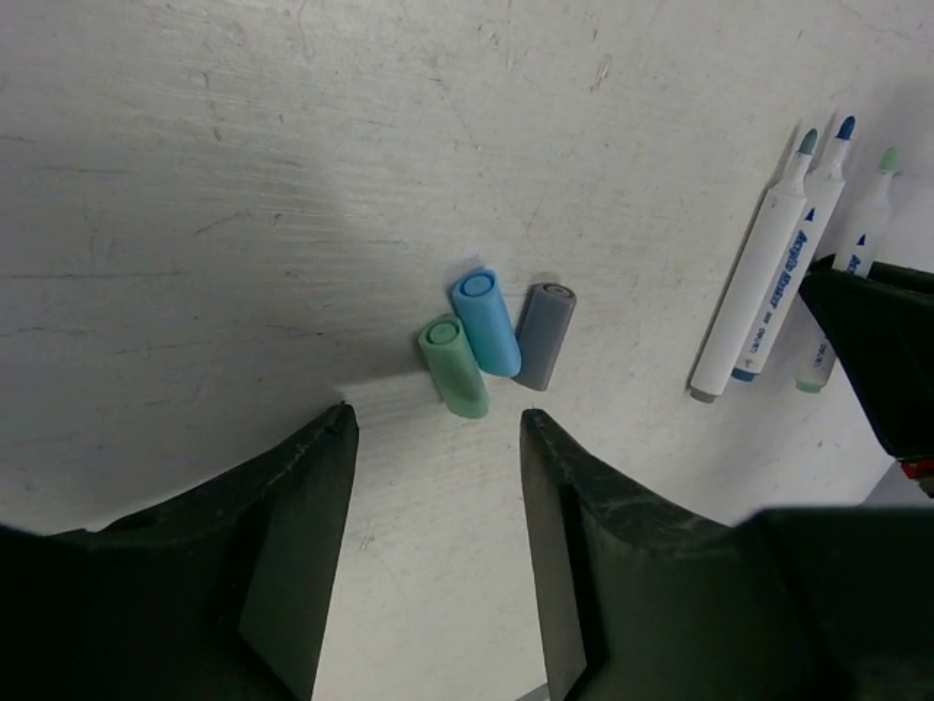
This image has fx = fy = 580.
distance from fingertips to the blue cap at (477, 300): 33 mm.
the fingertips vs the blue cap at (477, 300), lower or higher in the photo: Lower.
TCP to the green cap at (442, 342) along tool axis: 13 mm.
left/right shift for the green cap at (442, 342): 2 mm right.
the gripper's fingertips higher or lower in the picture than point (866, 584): Higher.
